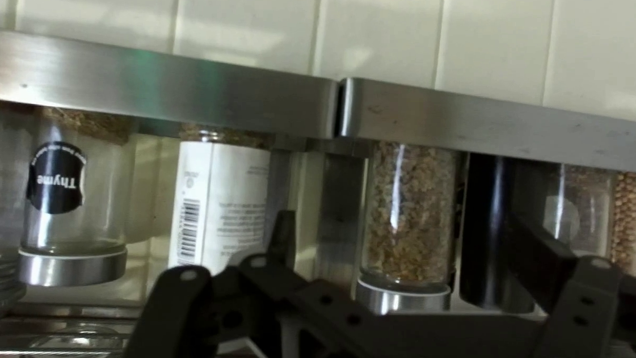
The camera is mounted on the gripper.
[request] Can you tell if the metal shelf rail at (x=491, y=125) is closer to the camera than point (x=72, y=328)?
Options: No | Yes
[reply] Yes
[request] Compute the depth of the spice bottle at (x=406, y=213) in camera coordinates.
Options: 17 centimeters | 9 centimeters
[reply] 17 centimeters
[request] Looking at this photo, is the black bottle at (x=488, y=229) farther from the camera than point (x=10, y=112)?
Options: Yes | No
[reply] Yes
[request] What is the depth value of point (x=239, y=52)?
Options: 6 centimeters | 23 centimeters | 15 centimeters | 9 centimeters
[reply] 23 centimeters
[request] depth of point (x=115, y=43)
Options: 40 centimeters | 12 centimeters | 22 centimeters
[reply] 22 centimeters
